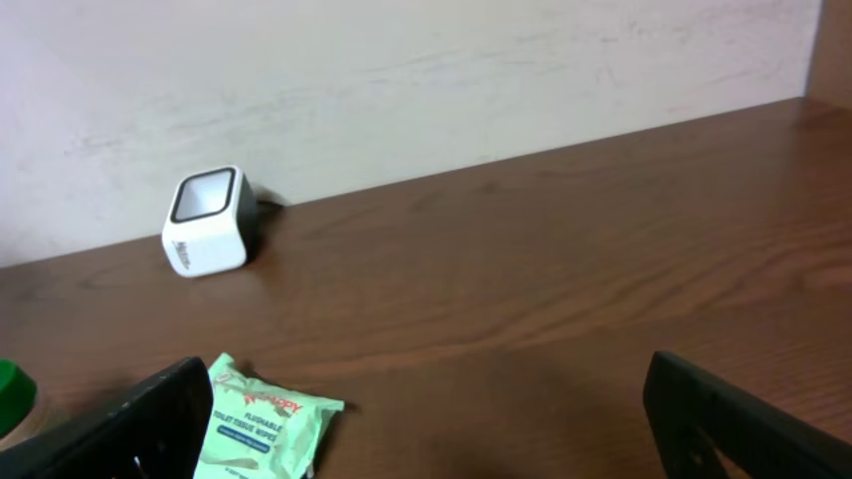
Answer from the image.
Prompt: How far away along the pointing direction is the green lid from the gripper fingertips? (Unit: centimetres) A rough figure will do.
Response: 13cm.

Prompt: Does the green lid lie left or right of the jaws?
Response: It's left for the green lid.

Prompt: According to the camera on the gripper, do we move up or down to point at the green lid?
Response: Down, in the camera frame.

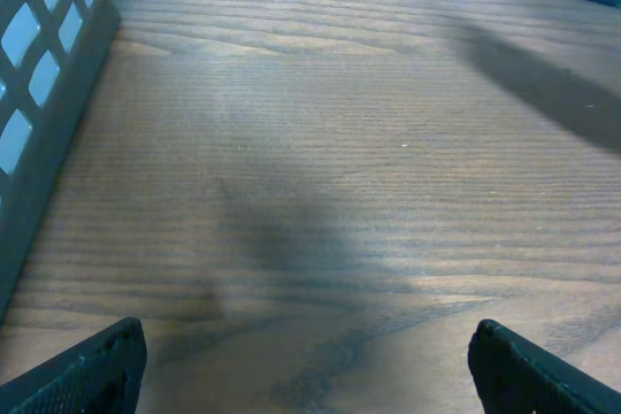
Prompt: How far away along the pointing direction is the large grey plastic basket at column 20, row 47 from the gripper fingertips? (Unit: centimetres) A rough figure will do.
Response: 9cm.

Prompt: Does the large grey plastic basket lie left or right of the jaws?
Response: It's left for the large grey plastic basket.

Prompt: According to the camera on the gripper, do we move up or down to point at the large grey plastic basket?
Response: Up, in the camera frame.

